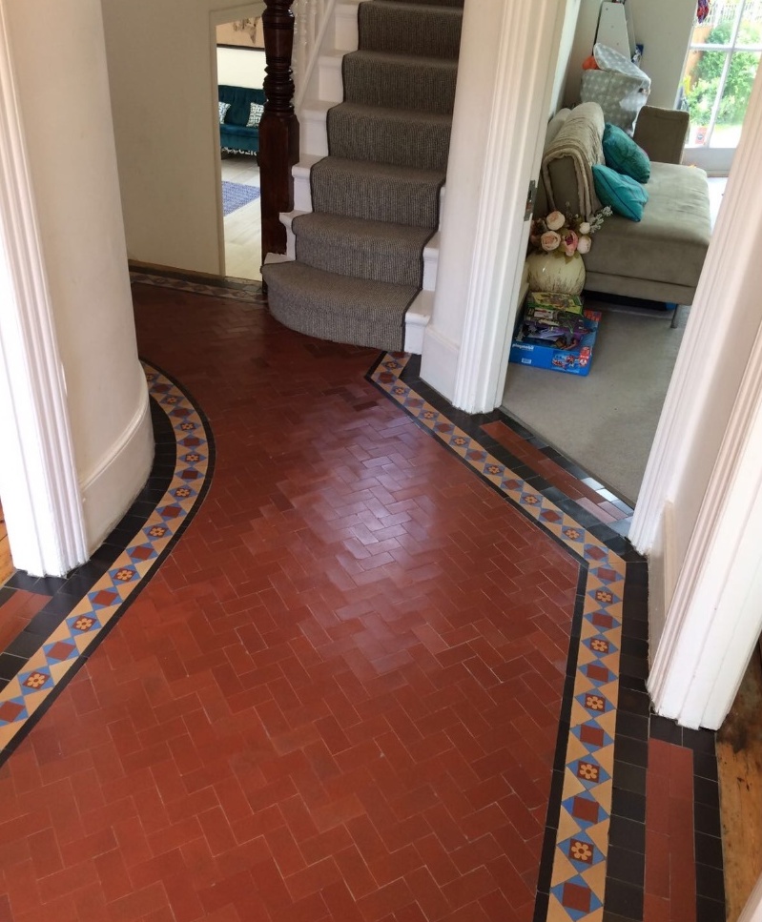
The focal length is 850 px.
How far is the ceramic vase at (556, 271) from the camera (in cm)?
505.5
